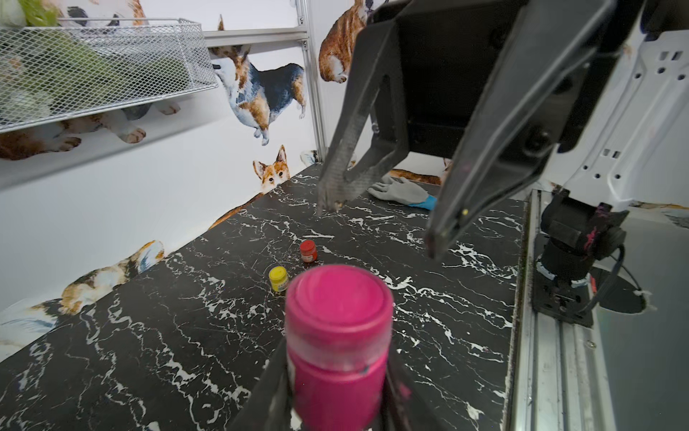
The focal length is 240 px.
distance from camera to the yellow jar at (278, 277)?
=> Around 45.3 centimeters
Estimate the camera's range to the red jar at (308, 251).
=> Around 50.9 centimeters
So how far away from us is point (63, 236) in this picture?
=> Around 47.5 centimeters
Is point (98, 178) in front of point (476, 416), as seen from the camera?
=> No
Estimate the camera's range to point (477, 381).
=> Around 32.0 centimeters
